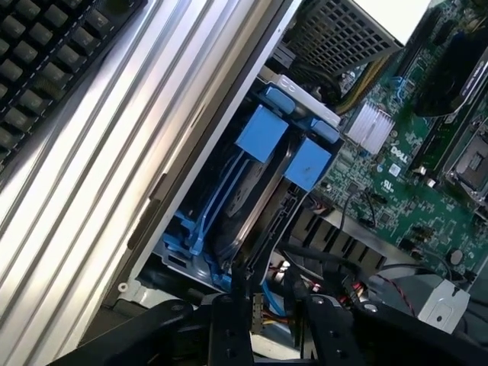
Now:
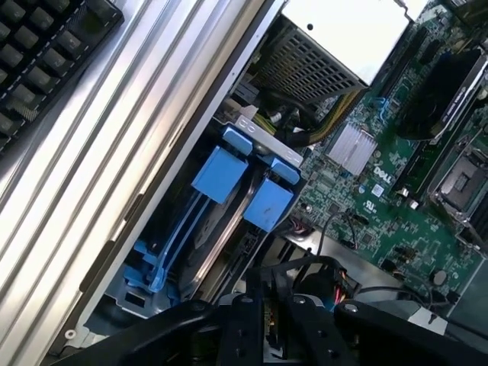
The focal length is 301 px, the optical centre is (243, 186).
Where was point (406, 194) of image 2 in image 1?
[423, 172]
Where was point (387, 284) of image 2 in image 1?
[407, 262]
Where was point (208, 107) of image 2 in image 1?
[254, 64]
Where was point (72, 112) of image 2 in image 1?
[96, 93]
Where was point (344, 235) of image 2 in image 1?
[363, 215]
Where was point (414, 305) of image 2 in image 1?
[437, 278]
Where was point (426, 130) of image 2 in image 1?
[445, 105]
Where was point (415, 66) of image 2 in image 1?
[429, 47]
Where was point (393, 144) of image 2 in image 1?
[409, 124]
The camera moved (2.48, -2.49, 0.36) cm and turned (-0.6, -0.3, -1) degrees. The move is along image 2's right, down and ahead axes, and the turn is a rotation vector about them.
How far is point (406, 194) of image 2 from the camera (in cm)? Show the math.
Same point in image 1: (423, 172)
Lens distortion: small
With the camera's turn undone = (423, 172) rotated by (0.6, 0.3, 1) degrees = (425, 172)
Disparity in y = 172 - 194 = -22 px
Pixels from centre = 172 - 186 = -14 px
Depth = (focal length · move down - pixels from centre · move ahead) / disparity = (301 · (-2.49) - (-14) · 0.36) / (-22) = (-749.49 - (-5.04)) / (-22) = -744.45 / (-22) = 33.8 cm
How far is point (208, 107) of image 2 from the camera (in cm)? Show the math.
Same point in image 1: (254, 64)
Lens distortion: small
With the camera's turn undone = (254, 64) rotated by (0.6, 0.3, 1) degrees = (258, 61)
Disparity in x = 258 - 208 = 50 px
Pixels from centre = 258 - 243 = 15 px
Depth = (focal length · move right - pixels from centre · move ahead) / disparity = (301 · 2.48 - 15 · 0.36) / 50 = (746.48 - 5.4) / 50 = 741.08 / 50 = 14.8 cm
